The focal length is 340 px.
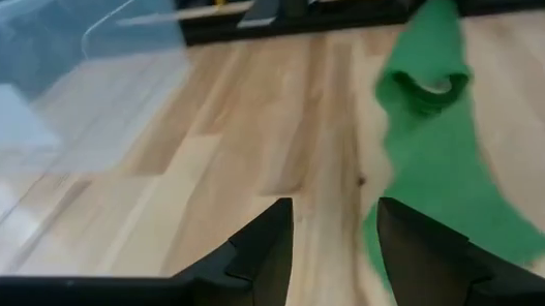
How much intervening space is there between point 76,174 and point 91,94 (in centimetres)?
8.2

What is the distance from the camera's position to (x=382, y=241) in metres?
0.096

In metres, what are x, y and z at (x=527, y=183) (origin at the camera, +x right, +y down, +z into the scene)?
(0.175, 0.021, 0.216)

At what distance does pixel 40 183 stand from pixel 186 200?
160 millimetres

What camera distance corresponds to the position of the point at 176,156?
320 mm

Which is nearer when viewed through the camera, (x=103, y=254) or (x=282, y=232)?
(x=282, y=232)

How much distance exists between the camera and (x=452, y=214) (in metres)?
0.208

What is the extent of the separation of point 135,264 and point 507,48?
421 millimetres

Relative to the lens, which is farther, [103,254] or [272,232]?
[103,254]

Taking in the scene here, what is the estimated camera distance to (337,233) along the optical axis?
21.9 cm

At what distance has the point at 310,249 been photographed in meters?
0.214

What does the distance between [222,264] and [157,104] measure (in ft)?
1.166

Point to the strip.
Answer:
(432, 162)

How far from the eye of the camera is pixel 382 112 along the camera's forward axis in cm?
30.9

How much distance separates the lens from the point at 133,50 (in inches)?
13.51

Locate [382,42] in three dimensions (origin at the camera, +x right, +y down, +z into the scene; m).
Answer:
(0.139, -0.140, 0.415)

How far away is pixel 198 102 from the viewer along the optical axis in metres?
0.388

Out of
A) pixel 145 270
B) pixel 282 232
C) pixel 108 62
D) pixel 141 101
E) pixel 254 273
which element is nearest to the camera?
pixel 254 273
